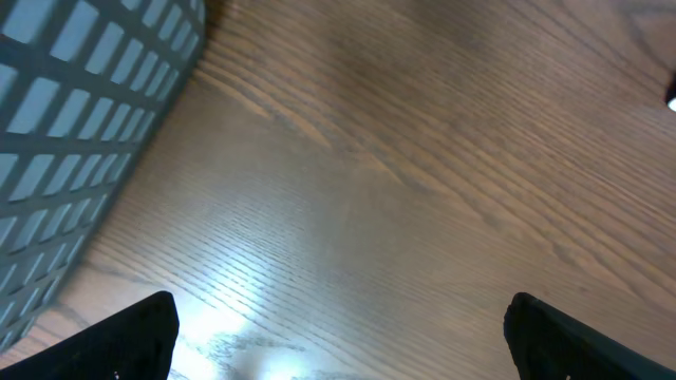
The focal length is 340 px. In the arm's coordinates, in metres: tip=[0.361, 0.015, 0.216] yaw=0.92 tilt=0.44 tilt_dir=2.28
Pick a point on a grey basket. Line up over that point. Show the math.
Grey basket: at (99, 54)
Where the gripper would land: (315, 220)
Gap right in the picture ≈ -0.110 m
Gap up in the picture ≈ 0.098 m
Picture right, in the arm's axes = (cos(yaw), sin(yaw)) = (cos(0.92), sin(0.92)) = (0.606, 0.796)
Picture up, in the arm's axes = (-sin(yaw), cos(yaw)) = (-0.796, 0.606)
Move = gap right * picture right + gap up * picture up = -0.110 * (0.606, 0.796) + 0.098 * (-0.796, 0.606) = (-0.145, -0.028) m
New position = tip + move = (0.361, 0.015) + (-0.145, -0.028) = (0.216, -0.013) m
Length of the move = sqrt((-0.145)^2 + (-0.028)^2) = 0.148 m
Lined up already (within 0.02 m)? 0.148 >= 0.02, so no
